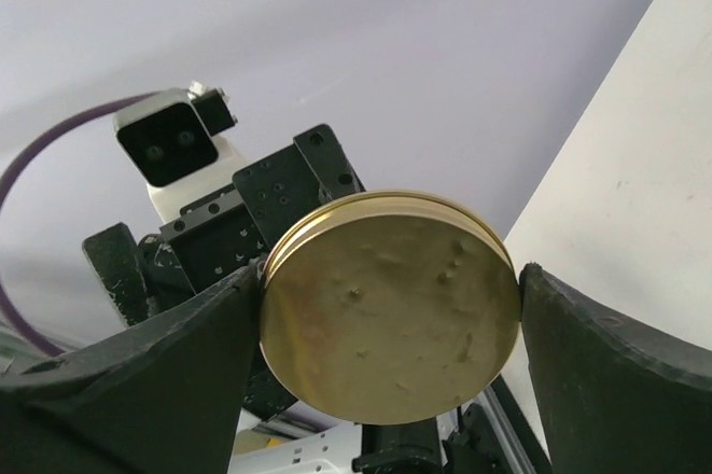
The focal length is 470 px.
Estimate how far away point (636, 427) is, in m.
0.075
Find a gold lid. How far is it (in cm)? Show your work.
Location: (386, 318)
Edge pixels: (263, 300), (519, 316)
Span in pixels = sqrt((519 - 263)^2 + (316 - 300)^2) = 256 px
Physical span: about 7.4 cm
Distance = focal length * physical span / span in pixels = 470 * 7.4 / 256 = 13.6 cm
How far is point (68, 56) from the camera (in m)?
0.587
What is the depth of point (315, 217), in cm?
13.5
